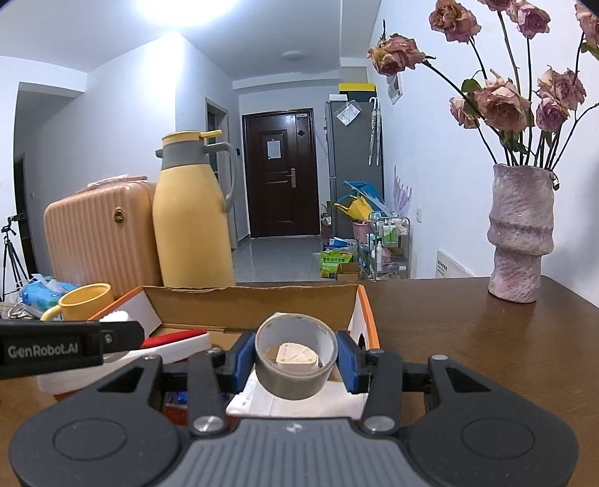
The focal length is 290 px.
### Report the depth value at point (x=248, y=229). Use a full sentence.
Looking through the camera, point (x=248, y=229) is about 4.77 m away.

### What is the depth value of point (x=381, y=287)? Use a full sentence.
As far as I can tell, point (x=381, y=287) is 0.53 m from the camera.

### i need the depth for point (x=210, y=86)
Use a full sentence.
Point (x=210, y=86) lies at roughly 3.27 m from the camera.

### How far is point (x=265, y=114) from where the picture was taken? Use a full sentence.
The distance between the lens and point (x=265, y=114) is 4.41 m.

### Compute the depth of point (x=144, y=89) in camera coordinates. Use a full sentence.
Seen from the camera, point (x=144, y=89) lies at a depth of 2.39 m.

### Looking at this photo, what's the depth of point (x=111, y=80)? Use a full sentence.
Looking through the camera, point (x=111, y=80) is about 2.38 m away.

### How far does the camera sit from point (x=186, y=45)? Use a full sentence.
Seen from the camera, point (x=186, y=45) lies at a depth of 2.52 m.

